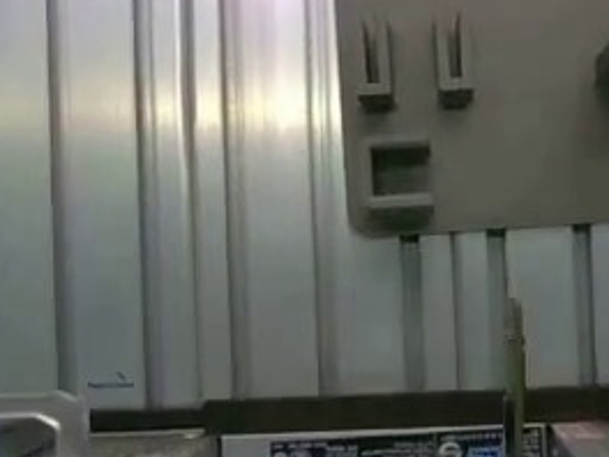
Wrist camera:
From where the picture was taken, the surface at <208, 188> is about 43.5cm away.
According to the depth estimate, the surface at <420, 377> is 41.6cm from the camera.
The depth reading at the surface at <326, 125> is 42.9cm.
